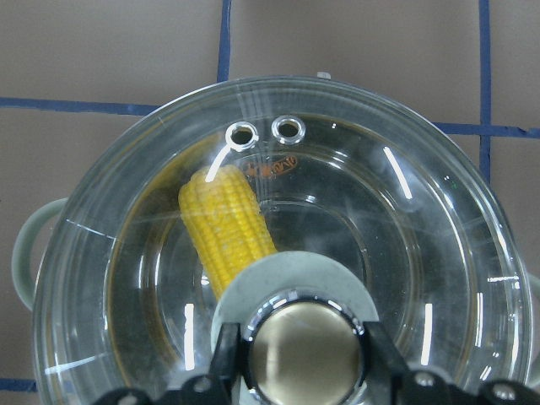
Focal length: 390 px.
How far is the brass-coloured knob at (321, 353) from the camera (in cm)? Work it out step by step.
Real size ~ 3.8 cm
Edges: (250, 353), (361, 353)
Size in the image = 361 - 250 = 111 px
Depth = focal length * real size / size in the image = 390 * 3.8 / 111 = 13.4 cm
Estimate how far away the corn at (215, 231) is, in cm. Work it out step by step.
Real size ~ 4.7 cm
Edges: (192, 242), (259, 213)
Size in the image = sqrt((259 - 192)**2 + (242 - 213)**2) = 73 px
Depth = focal length * real size / size in the image = 390 * 4.7 / 73 = 25.1 cm
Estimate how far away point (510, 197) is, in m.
0.351
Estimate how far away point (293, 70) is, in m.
0.354
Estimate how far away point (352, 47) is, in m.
0.358
